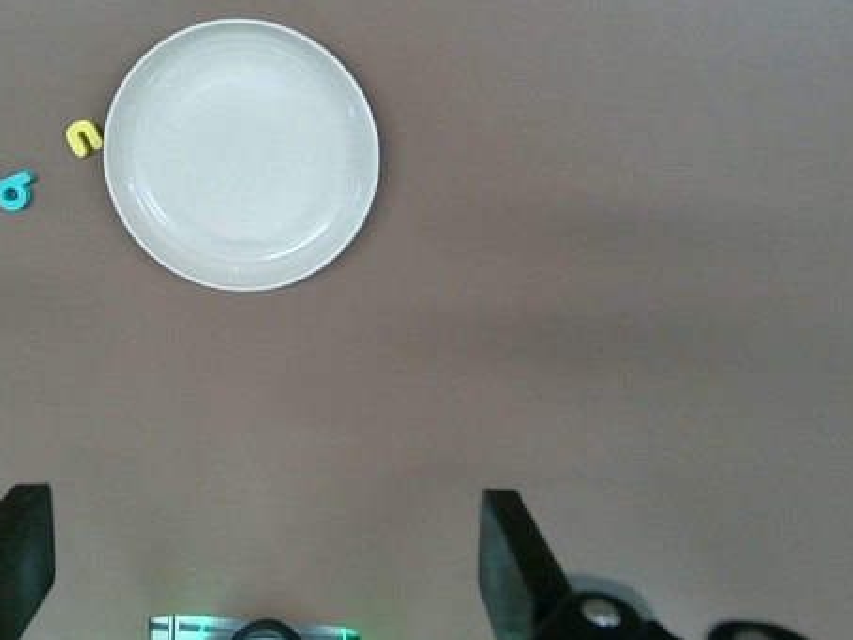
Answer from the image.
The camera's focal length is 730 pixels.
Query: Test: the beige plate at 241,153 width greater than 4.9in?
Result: yes
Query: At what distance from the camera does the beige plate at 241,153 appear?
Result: That's 54.5cm.
